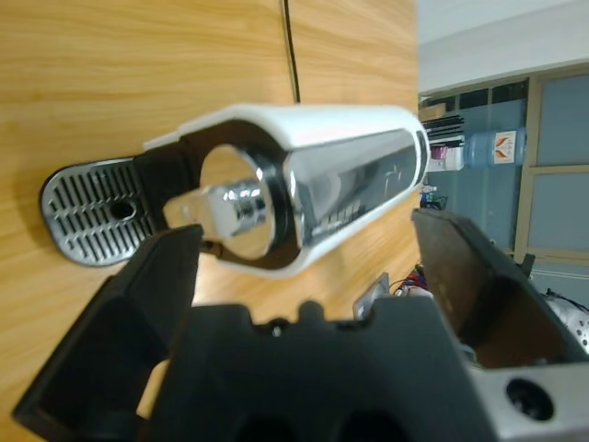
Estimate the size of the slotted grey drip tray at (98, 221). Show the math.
Physical size ≈ 8.4 cm
Edge pixels: (80, 165), (113, 263)
Size in pixels = √((113 − 80)² + (263 − 165)²) = 103 px
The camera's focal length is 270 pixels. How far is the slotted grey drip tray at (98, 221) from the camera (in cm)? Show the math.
Distance = focal length × physical size ÷ size in pixels = 270 × 8.4 ÷ 103 = 22.0 cm
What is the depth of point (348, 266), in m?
0.62
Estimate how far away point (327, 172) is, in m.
0.15
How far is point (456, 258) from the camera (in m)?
0.09
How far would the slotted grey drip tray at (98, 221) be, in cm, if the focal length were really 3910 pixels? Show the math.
Distance = focal length × physical size ÷ size in pixels = 3910 × 8.4 ÷ 103 = 318.9 cm
